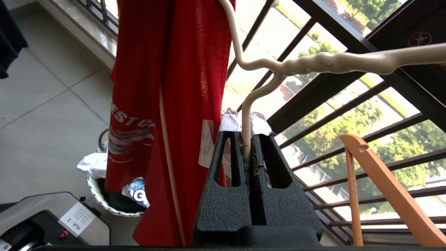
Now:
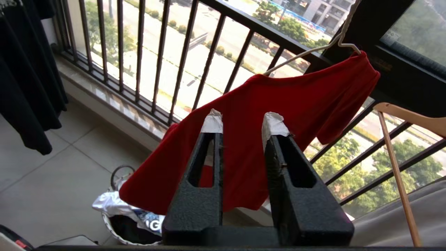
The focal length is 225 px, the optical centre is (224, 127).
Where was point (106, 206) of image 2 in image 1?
[91, 169]
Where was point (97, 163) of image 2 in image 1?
[94, 112]
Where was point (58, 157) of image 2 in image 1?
[54, 101]
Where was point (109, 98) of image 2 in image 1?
[110, 42]
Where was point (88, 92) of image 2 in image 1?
[85, 32]
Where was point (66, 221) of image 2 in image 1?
[60, 168]
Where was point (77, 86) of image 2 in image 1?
[74, 23]
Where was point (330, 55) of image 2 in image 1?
[377, 43]
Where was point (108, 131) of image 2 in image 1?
[108, 79]
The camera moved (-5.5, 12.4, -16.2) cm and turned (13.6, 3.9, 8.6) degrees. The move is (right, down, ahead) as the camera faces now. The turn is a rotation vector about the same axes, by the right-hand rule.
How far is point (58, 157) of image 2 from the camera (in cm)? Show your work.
Same point in image 1: (54, 101)
Lens distortion: small
Corrected for the turn = (54, 101) rotated by (-13.6, -3.9, -8.6) degrees = (28, 183)
Parallax in x = 28 - 58 = -30 px
Pixels from centre = 28 - 224 = -196 px
Depth = (focal length × move right - pixels from centre × move ahead) / parallax = (225 × (-5.5) - (-196) × (-16.2)) / (-30) = (-1237.5 - 3175.2) / (-30) = -4412.7 / (-30) = 147.1 cm
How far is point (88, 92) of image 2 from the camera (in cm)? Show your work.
Same point in image 1: (85, 32)
Lens distortion: small
Corrected for the turn = (85, 32) rotated by (-13.6, -3.9, -8.6) degrees = (63, 109)
Parallax in x = 63 - 88 = -25 px
Pixels from centre = 63 - 224 = -161 px
Depth = (focal length × move right - pixels from centre × move ahead) / parallax = (225 × (-5.5) - (-161) × (-16.2)) / (-25) = (-1237.5 - 2608.2) / (-25) = -3845.7 / (-25) = 153.8 cm
